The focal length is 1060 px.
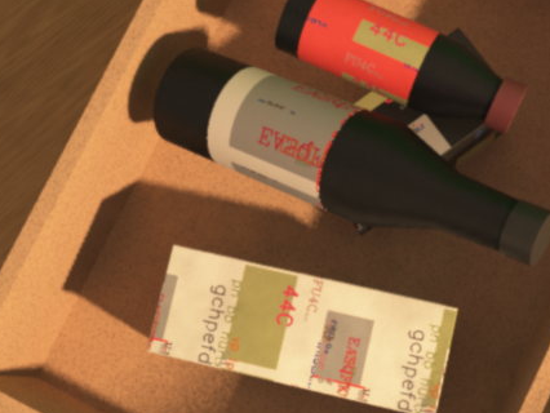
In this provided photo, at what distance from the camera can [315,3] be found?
598 millimetres

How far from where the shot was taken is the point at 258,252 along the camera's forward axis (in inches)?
27.57

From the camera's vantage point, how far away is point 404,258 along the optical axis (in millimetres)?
689

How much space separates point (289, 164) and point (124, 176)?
0.160 metres

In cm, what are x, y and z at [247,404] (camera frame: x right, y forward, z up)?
(-1.8, 68.3, -12.9)

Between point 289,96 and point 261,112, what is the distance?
18 millimetres

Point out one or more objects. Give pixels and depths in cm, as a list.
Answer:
- bottle [336,155]: 55.4 cm
- box [304,331]: 59.6 cm

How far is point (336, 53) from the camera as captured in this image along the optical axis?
598 millimetres

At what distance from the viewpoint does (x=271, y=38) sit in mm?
726

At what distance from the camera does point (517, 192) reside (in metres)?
0.688

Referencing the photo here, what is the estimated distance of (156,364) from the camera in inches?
27.34

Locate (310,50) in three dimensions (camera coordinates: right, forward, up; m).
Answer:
(0.020, 0.605, 0.089)

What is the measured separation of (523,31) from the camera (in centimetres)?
70.7

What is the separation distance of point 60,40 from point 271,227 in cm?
20.3
